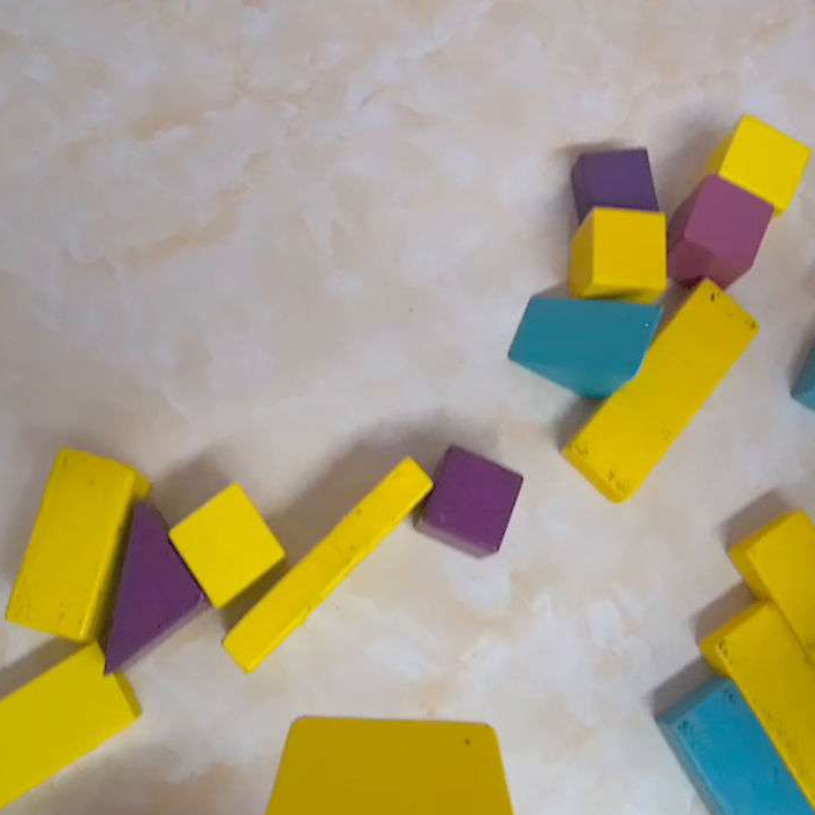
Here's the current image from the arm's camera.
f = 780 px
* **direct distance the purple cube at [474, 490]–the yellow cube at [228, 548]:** 89 mm
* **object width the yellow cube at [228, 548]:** 29 mm
